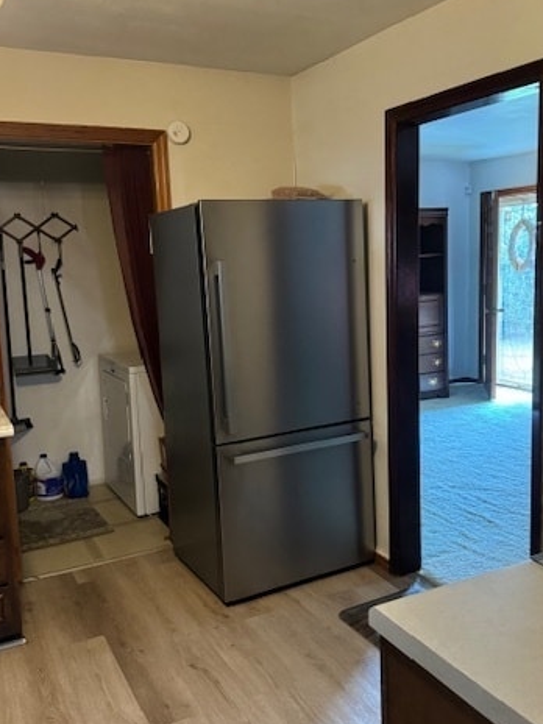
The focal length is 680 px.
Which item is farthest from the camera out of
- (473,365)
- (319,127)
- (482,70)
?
(473,365)

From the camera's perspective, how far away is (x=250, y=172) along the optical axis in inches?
143

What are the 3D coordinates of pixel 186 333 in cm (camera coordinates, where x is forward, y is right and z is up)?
(302, -37, 13)

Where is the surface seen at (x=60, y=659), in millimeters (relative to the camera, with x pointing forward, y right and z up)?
(2653, -806, -1135)

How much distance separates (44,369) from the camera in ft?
14.5

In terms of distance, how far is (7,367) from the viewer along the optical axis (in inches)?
171

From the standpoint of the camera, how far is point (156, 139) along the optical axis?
134 inches

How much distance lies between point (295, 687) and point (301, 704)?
10cm

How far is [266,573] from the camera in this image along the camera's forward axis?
3.04m

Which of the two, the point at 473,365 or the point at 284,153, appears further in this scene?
the point at 473,365

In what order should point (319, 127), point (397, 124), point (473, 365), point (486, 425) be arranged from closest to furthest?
point (397, 124), point (319, 127), point (486, 425), point (473, 365)

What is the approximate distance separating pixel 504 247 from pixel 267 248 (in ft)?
15.6

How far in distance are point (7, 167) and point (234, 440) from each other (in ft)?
8.59

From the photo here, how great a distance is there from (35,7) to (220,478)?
1956 mm

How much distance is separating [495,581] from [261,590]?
1.94m

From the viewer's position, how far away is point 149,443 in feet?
13.3

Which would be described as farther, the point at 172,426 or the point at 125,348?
the point at 125,348

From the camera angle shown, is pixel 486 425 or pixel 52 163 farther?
pixel 486 425

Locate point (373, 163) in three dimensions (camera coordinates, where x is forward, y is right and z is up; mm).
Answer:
(3071, 463, 901)

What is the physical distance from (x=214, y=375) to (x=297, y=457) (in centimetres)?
55

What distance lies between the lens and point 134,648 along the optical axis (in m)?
2.71

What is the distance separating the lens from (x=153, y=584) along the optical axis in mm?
3242

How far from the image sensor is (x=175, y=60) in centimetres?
330
